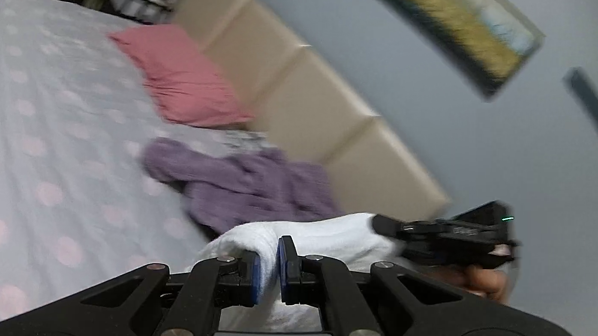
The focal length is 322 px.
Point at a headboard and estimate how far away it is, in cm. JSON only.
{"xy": [313, 83], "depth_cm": 139.0}
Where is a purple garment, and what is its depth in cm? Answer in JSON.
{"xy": [252, 186], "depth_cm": 98.7}
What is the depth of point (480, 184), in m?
1.125
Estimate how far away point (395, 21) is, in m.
1.276
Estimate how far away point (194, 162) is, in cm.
101.2
